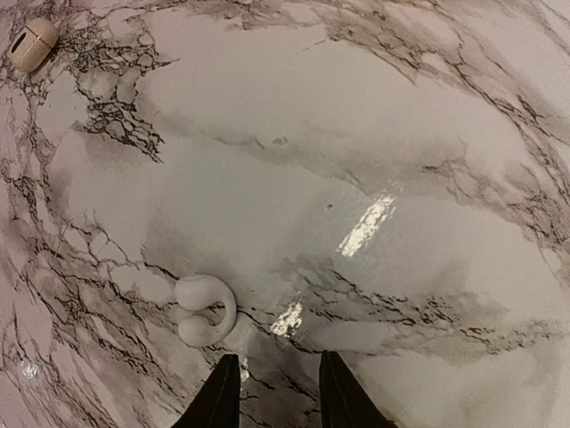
> Of the surface at column 337, row 238 and the surface at column 198, row 25, which has the smaller depth?
The surface at column 337, row 238.
> Next: the surface at column 517, row 127 or the surface at column 85, row 15, which is closer to the camera?
The surface at column 517, row 127.
> Could you work out the distance between the surface at column 337, row 238 and the surface at column 145, row 372? Measure in cm.
9.9 cm.
> I need to know if the surface at column 443, row 15 is closer than 20 cm to the camera.
Yes.
> From where this photo was taken, how far away is the surface at column 468, row 223? Measure in cm.
10.4 cm.
> How far is the surface at column 145, row 372 from me, looking through this camera? Measure in cm.
11.2 cm.
> how far is it the surface at column 517, row 127 to the surface at column 85, row 15
Measure in cm.
29.5 cm.
> I'd like to know the distance between the surface at column 468, row 223 and the surface at column 443, row 15. Measure in cm.
11.3 cm.
